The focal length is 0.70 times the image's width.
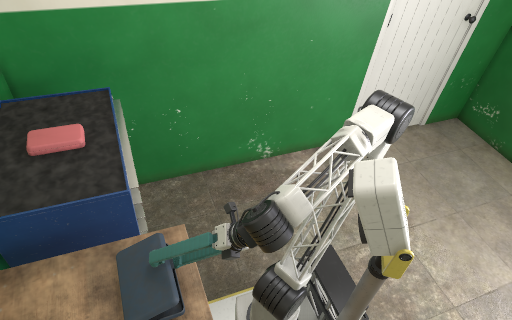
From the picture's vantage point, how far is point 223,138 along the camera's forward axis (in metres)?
2.559

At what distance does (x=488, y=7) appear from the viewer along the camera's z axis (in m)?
2.644

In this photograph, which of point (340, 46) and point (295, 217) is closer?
point (295, 217)

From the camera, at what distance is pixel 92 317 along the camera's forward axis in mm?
1051

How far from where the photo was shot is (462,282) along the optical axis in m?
2.233

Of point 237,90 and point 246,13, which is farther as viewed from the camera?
point 237,90

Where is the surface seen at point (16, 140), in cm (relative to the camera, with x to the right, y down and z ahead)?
(-94.2, -7.7, 142.5)

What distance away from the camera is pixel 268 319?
133.0 cm

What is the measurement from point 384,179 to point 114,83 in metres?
1.711

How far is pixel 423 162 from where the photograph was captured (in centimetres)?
300.5

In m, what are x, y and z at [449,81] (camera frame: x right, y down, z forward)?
(1.642, -0.666, 3.078)

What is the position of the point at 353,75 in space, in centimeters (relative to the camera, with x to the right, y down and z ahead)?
(70.1, -60.8, 260.9)

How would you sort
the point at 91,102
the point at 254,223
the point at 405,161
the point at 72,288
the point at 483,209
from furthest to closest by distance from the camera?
the point at 405,161, the point at 483,209, the point at 91,102, the point at 72,288, the point at 254,223

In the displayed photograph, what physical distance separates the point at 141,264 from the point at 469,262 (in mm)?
2155

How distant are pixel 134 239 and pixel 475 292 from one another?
2.054 m

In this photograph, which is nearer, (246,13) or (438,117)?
(246,13)

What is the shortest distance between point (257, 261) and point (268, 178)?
0.703m

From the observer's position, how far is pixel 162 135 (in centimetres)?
234.1

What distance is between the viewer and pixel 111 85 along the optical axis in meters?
1.979

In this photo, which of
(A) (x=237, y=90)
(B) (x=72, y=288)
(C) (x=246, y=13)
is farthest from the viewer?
(A) (x=237, y=90)

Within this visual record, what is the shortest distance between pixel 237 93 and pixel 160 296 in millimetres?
1551

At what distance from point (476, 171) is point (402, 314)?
5.126 ft

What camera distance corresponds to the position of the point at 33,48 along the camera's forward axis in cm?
170.9
